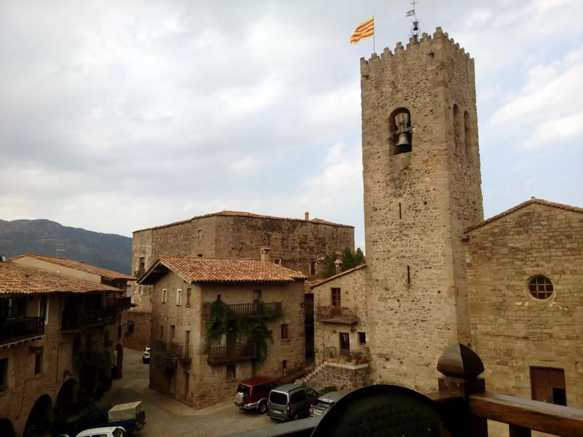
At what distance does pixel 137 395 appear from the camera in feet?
84.6

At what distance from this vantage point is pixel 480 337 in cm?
1747

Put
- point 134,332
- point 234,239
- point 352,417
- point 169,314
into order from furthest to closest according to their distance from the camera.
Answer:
point 134,332 > point 234,239 > point 169,314 > point 352,417

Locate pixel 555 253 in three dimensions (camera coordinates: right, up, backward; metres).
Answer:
(10.28, -1.37, -15.91)

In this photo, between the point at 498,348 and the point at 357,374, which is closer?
the point at 498,348

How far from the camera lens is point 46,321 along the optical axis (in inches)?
750

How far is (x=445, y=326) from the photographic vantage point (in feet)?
57.4

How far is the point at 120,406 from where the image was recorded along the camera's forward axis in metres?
18.5

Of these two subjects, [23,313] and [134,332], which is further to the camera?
[134,332]

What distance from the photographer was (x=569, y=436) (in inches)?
101

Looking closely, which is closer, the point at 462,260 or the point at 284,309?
the point at 462,260

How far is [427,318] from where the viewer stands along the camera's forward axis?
18203 millimetres

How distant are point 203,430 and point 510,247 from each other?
51.5 ft

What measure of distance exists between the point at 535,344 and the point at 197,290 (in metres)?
16.5

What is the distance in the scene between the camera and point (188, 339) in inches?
921

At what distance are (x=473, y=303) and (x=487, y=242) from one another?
8.98 feet

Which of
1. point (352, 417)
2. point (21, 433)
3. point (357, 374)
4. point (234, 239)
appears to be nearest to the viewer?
point (352, 417)

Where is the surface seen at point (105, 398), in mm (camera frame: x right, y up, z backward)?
(-11235, -10872, -24609)

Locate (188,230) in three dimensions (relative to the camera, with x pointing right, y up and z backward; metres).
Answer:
(-9.92, -1.13, -39.31)

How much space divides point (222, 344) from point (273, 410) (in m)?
5.49

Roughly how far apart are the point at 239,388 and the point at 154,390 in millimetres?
8890

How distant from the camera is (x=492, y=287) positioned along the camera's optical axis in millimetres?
17391

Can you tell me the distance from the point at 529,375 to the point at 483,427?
15864 millimetres
